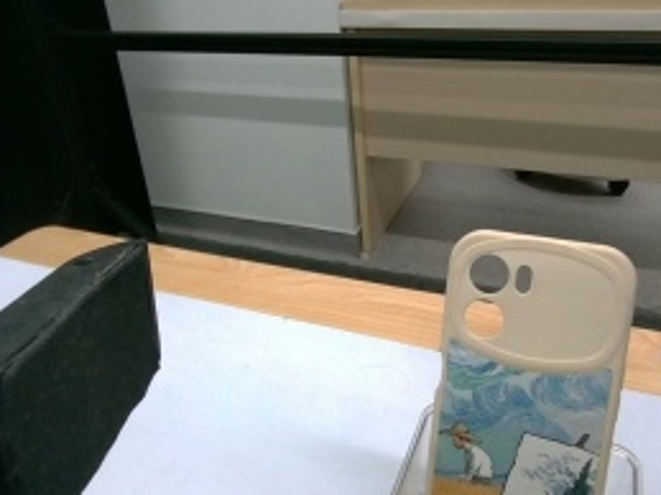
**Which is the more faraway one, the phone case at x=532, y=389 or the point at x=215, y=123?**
point at x=215, y=123

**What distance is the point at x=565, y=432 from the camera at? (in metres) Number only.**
0.245

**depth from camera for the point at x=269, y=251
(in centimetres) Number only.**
179.1

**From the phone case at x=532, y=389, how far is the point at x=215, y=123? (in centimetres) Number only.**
156.3

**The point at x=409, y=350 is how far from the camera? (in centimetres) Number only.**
42.5

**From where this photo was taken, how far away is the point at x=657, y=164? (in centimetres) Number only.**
124.8

